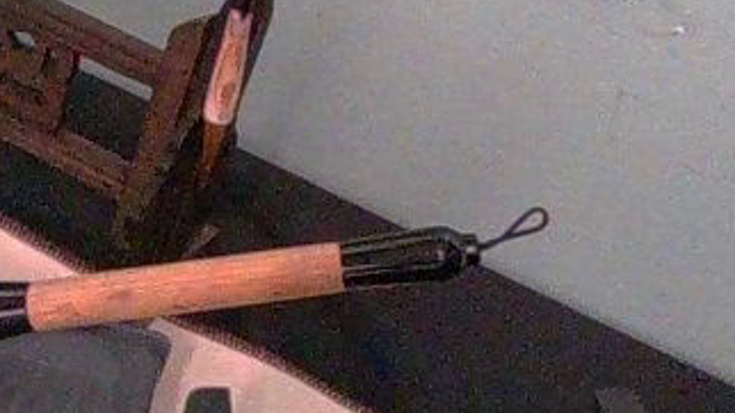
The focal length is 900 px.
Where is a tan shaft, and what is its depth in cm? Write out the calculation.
Location: (140, 293)
Endpoints: (29, 309), (341, 267)
Size in pixels = √((341 − 29)² + (309 − 267)²) = 315 px
Physical size ≈ 8.0 cm
Depth = focal length × physical size / size in pixels = 900 × 8.0 / 315 = 22.9 cm
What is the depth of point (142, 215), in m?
0.31
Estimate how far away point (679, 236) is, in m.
0.45
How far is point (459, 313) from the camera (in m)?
0.42
